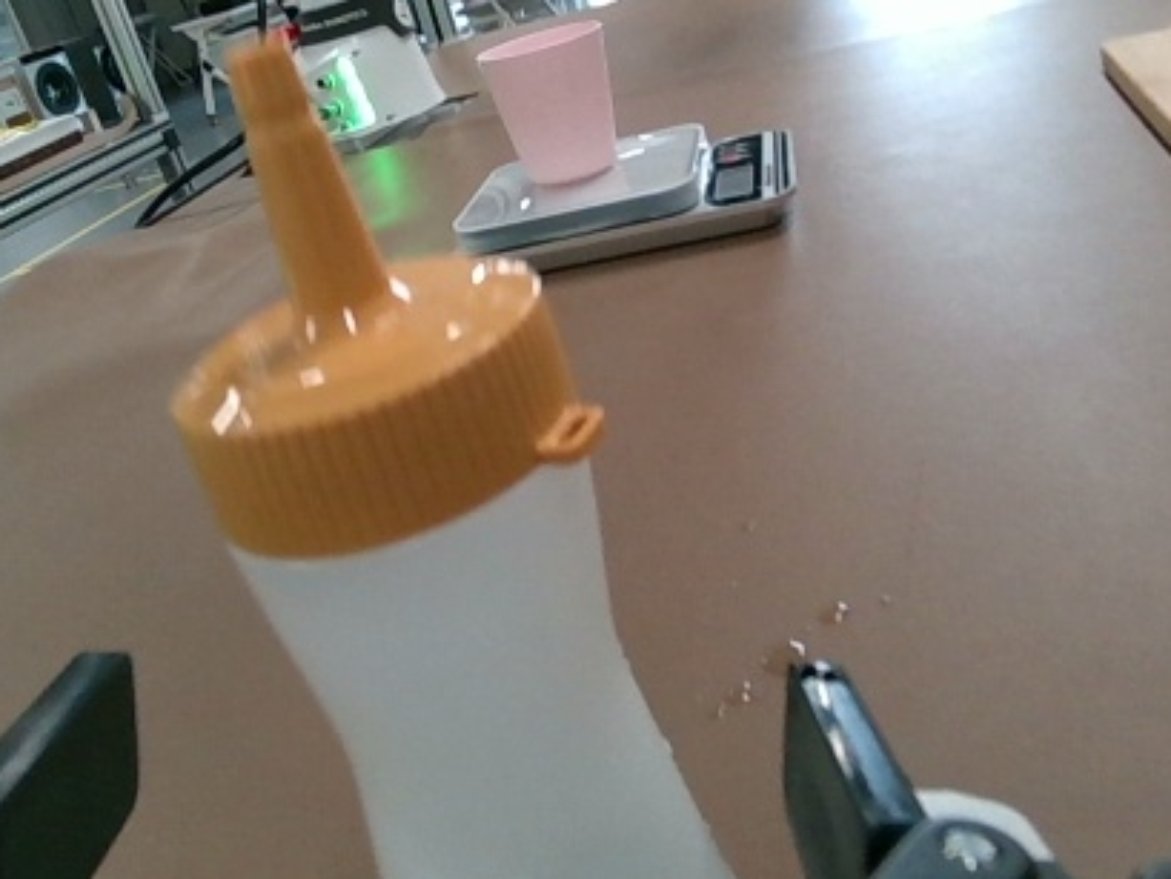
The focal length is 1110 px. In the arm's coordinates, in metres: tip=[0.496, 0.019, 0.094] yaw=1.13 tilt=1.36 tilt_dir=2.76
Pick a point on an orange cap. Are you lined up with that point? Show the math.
Orange cap: at (385, 402)
Where the gripper would land if it went straight down: (470, 683)
Gap right in the picture ≈ 0.007 m (as if seen from straight overhead; perspective puts the point's pixel left of the landing spot)
Gap up in the picture ≈ -0.018 m (as if seen from straight overhead; perspective puts the point's pixel above the landing spot)
Picture right, in the arm's axes = (cos(yaw), sin(yaw)) = (cos(1.13), sin(1.13)) = (0.427, 0.904)
Picture up, in the arm's axes = (-sin(yaw), cos(yaw)) = (-0.904, 0.427)
Move = gap right · picture right + gap up · picture up = 0.007 · (0.427, 0.904) + (-0.018) · (-0.904, 0.427) = (0.019, -0.001) m
Target = tip + move = (0.496, 0.019) + (0.019, -0.001) = (0.515, 0.018) m
Distance to move = √(0.019² + (-0.001)²) = 0.019 m
Lined up (within 0.02 m)? 0.019 < 0.02, so yes
